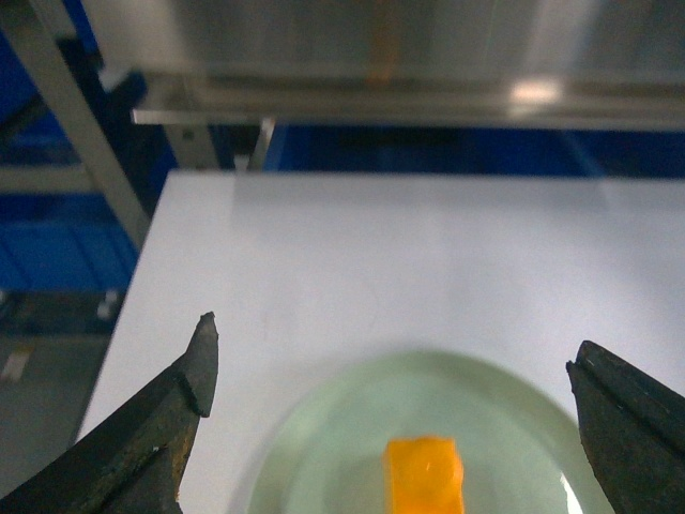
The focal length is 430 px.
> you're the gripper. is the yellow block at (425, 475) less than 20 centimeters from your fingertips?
yes
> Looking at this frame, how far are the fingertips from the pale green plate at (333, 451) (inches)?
6.0 inches
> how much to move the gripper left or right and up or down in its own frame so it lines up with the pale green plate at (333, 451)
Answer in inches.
left by 0.7 inches; down by 5.2 inches
